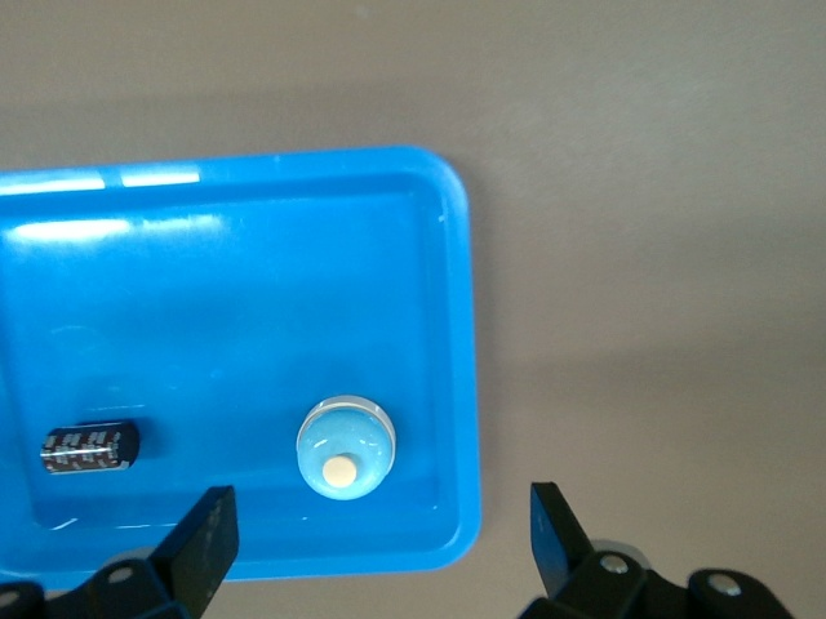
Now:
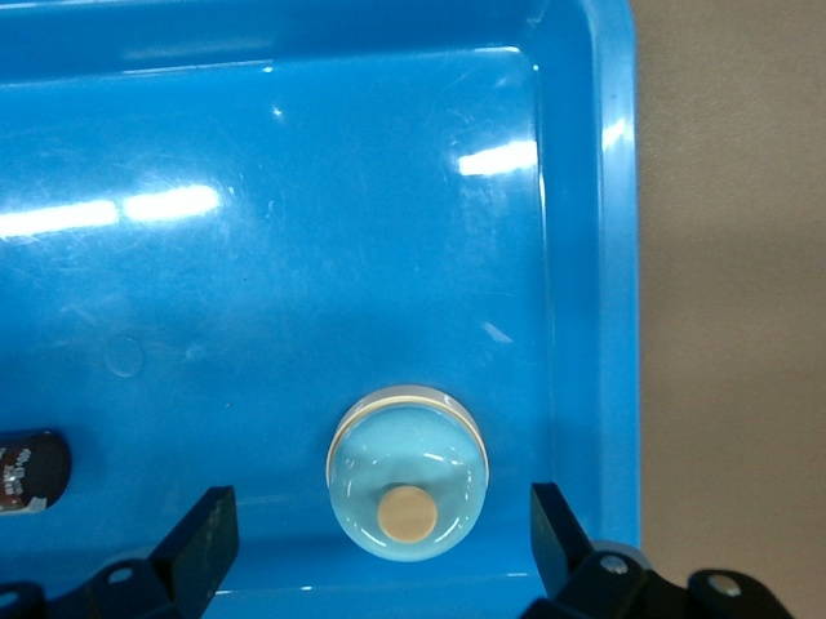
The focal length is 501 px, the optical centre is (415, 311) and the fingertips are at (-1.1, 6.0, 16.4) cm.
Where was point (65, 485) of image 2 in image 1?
[137, 453]
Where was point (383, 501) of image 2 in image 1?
[326, 464]
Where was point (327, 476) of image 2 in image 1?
[297, 450]
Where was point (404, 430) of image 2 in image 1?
[340, 423]
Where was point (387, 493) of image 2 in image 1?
[329, 459]
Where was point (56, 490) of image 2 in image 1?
[132, 456]
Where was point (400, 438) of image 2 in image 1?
[337, 428]
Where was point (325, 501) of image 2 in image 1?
[297, 465]
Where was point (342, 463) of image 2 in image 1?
[305, 443]
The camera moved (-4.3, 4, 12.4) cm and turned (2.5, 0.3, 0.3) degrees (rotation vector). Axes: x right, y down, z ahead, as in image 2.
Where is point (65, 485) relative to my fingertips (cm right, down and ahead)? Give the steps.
Match in image 1: (137, 453)
Lens distortion: small
Without the rotation = (137, 453) rotated by (-2.5, -0.3, -0.3) degrees = (131, 479)
Shift in x = 131 − 65 = 66 px
Pixels from centre = 131 − 415 = -284 px
Depth = (focal length × move right − pixels from centre × move ahead) / shift = (501 × (-4.3) − (-284) × 12.4) / 66 = (-2154.3 − (-3521.6)) / 66 = 1367.3 / 66 = 20.7 cm
Right of the camera ≈ -14.7 cm
Down from the camera ≈ 7.3 cm
Offset = (right, down, depth) − fingertips = (-14.7, 7.3, 20.7) − (-1.1, 6.0, 16.4) = (-13.6, 1.3, 4.3) cm
Would the fingertips close on that exact spot? no
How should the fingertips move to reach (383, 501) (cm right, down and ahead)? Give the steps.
Match in image 1: (326, 464)
Lens distortion: small
Without the rotation = (326, 464) rotated by (-2.5, -0.3, -0.3) degrees = (323, 489)
Shift in x = 323 − 383 = -60 px
Pixels from centre = 323 − 415 = -92 px
Depth = (focal length × move right − pixels from centre × move ahead) / shift = (501 × (-4.3) − (-92) × 12.4) / (-60) = (-2154.3 − (-1140.8)) / (-60) = -1013.5 / (-60) = 16.9 cm
Right of the camera = (x − centre x) × depth / focal length = (383 − 415) × 16.9 / 501 = -1.1 cm
Down from the camera = (y − centre y) × depth / focal length = (501 − 311) × 16.9 / 501 = 6.4 cm
Offset = (right, down, depth) − fingertips = (-1.1, 6.4, 16.9) − (-1.1, 6.0, 16.4) = (0.0, 0.4, 0.5) cm
Would the fingertips close on that exact spot? yes
